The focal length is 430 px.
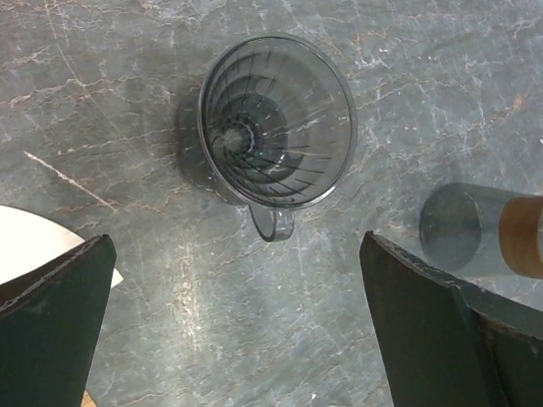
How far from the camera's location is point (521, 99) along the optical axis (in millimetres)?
487

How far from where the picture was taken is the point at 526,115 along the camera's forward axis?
0.492 m

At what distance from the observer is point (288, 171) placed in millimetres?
292

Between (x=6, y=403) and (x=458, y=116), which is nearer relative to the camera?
(x=6, y=403)

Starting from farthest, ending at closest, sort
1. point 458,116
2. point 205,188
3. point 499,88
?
point 499,88
point 458,116
point 205,188

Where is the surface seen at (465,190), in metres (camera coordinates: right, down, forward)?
(0.178, -0.013, 0.408)

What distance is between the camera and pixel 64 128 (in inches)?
10.68

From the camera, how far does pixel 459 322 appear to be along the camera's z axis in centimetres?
8.6

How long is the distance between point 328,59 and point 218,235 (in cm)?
14.7

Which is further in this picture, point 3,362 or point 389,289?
point 389,289

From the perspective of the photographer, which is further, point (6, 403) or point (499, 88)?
point (499, 88)

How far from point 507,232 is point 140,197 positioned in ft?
0.923

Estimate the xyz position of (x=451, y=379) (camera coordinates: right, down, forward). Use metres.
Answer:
(0.036, 0.035, 0.090)

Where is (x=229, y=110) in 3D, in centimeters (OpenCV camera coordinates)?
(-3.0, -6.5, 29.9)

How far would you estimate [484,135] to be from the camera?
459 mm

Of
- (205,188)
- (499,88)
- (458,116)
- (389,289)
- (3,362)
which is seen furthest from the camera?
(499,88)

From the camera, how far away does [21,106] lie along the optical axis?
259 millimetres

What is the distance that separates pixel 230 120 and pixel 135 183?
8.2 cm

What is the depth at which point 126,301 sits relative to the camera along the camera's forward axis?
29.0 cm

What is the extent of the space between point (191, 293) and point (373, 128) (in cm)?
21.5

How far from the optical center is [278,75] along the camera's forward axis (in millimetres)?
280

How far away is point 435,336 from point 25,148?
26.0 cm

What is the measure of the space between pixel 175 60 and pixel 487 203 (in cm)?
28.0
